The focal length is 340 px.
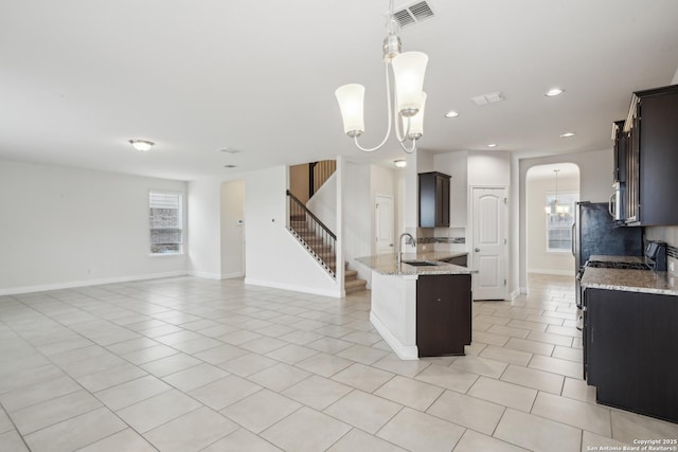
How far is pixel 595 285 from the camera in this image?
256 centimetres

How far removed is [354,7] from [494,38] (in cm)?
111

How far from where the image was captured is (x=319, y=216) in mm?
8500

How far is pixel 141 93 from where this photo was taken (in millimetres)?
3564

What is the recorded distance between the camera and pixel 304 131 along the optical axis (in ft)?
16.6

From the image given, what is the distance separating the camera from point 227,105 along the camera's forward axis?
155 inches

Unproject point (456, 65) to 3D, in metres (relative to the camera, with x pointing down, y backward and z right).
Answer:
(-1.39, -2.97, 1.01)

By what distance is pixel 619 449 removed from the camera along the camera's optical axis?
207 cm

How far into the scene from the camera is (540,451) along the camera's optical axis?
204 cm

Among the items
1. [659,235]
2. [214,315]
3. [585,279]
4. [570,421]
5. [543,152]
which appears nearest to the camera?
[570,421]

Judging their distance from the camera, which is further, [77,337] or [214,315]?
[214,315]

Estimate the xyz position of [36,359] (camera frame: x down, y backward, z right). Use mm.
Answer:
(1379, -3562, -3125)

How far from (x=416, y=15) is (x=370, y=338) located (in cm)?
334

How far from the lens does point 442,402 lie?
8.61 ft

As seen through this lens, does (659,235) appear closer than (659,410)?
No

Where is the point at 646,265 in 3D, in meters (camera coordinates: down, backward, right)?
(0.44, -3.87, 3.46)

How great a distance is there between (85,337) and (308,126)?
12.9 feet

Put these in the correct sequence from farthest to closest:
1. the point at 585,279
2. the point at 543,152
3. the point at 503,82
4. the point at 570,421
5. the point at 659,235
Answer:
1. the point at 543,152
2. the point at 659,235
3. the point at 503,82
4. the point at 585,279
5. the point at 570,421

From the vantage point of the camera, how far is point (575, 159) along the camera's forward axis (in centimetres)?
639

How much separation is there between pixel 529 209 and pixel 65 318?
10852 mm

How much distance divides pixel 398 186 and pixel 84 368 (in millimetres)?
6882

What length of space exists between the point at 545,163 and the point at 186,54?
660 cm

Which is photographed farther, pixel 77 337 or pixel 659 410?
pixel 77 337
